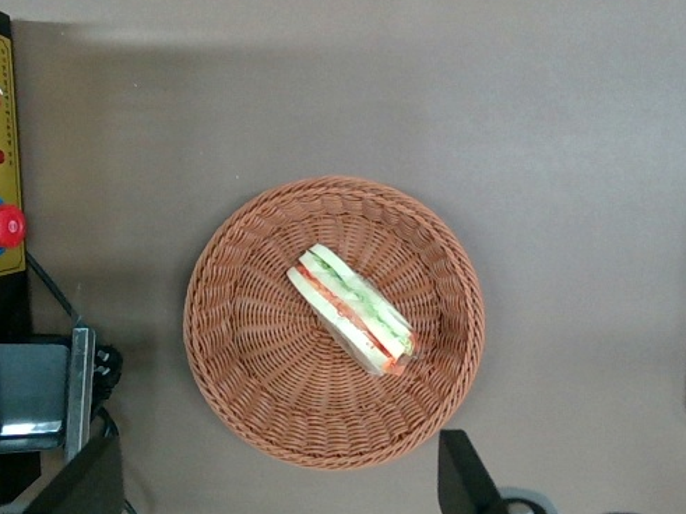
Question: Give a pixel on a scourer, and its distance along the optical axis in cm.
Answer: This photo doesn't show any scourer.

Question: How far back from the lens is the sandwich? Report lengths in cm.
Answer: The distance between the camera and the sandwich comes out to 48.7 cm.

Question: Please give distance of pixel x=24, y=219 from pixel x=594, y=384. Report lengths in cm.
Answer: Pixel x=24, y=219 and pixel x=594, y=384 sit about 64.1 cm from each other.

